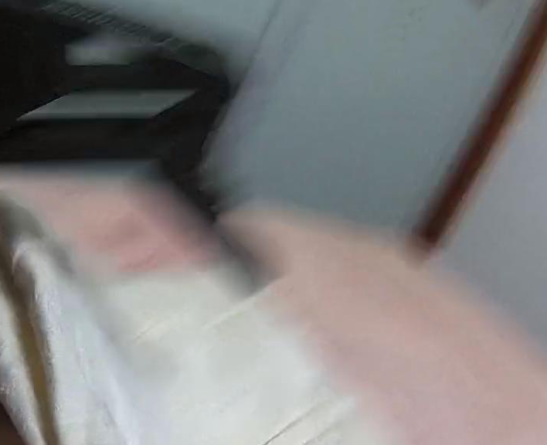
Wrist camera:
Seen from the camera, point column 449, row 33 lies at a depth of 1.24 m.
Looking through the camera, point column 422, row 400 is about 0.37 m away.
The camera is separated from point column 519, row 299 by 1.43 m.
The range from the camera to point column 269, row 8 is 0.90 m.
The photo places point column 366, row 292 at a depth of 0.51 m.
Relative to the camera, point column 365, row 208 sits at a depth of 1.40 m.
Looking through the camera, point column 511, row 37 is about 1.41 m away.
